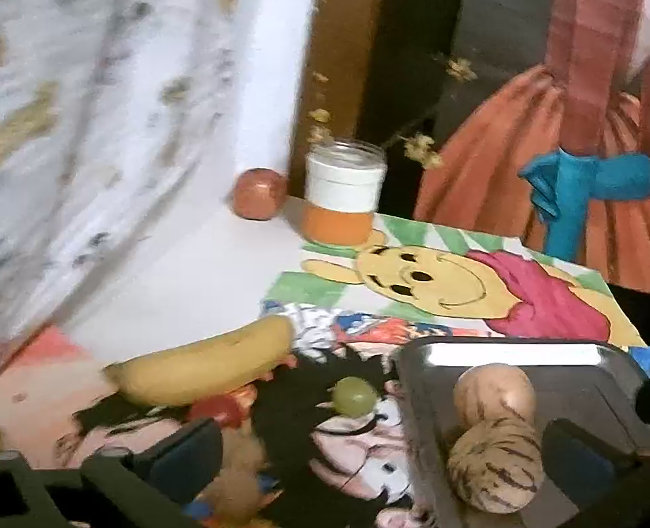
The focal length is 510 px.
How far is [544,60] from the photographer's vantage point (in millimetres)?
710

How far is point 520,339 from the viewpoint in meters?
0.38

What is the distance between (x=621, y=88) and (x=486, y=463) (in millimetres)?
739

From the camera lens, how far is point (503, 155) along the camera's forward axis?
78.4cm

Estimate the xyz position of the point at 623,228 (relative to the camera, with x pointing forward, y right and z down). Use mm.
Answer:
(785, 527, -71)

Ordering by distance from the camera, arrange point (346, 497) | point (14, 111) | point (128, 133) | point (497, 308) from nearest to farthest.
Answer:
point (14, 111) < point (346, 497) < point (128, 133) < point (497, 308)

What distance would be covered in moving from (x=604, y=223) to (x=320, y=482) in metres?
0.75

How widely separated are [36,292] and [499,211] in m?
0.73

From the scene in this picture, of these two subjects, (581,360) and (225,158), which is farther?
(225,158)

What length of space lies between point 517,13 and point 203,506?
0.79m

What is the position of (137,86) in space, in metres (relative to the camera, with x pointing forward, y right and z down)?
(0.331, -0.136, -0.128)

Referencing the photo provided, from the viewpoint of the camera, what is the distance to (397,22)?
0.74 m

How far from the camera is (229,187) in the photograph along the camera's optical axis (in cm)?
62.4

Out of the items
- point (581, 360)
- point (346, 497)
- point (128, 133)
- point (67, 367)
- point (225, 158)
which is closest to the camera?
point (346, 497)

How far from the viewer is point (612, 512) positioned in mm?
65

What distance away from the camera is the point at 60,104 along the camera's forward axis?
0.24 meters

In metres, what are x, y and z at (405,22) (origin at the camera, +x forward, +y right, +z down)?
(0.733, 0.118, -0.387)

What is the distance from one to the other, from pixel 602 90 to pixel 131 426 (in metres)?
0.81

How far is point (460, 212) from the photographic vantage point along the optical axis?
2.752 feet

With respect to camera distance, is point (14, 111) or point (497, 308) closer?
point (14, 111)

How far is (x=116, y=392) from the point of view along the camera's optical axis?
289mm

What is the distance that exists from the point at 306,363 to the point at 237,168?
0.36 m

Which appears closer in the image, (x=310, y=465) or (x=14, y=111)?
(x=14, y=111)
